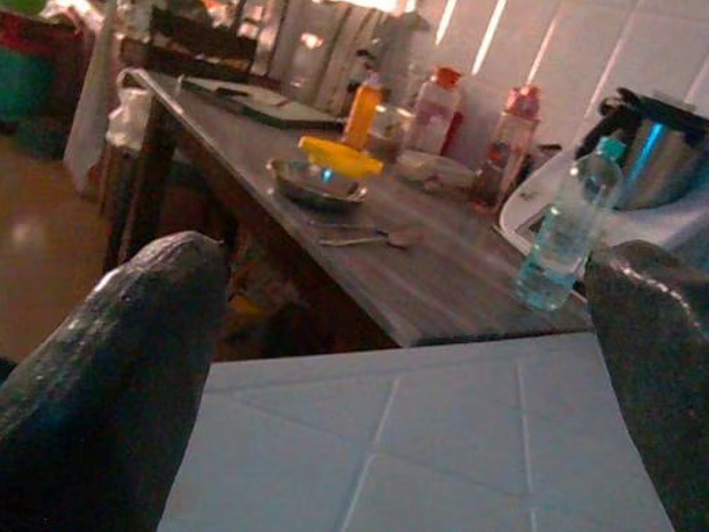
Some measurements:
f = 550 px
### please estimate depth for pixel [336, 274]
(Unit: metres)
0.598

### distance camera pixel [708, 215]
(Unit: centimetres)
75.5

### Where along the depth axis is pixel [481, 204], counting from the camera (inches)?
43.7

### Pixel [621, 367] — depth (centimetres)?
8.7

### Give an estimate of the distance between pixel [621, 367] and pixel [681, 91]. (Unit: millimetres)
1078

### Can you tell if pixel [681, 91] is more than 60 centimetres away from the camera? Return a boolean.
True

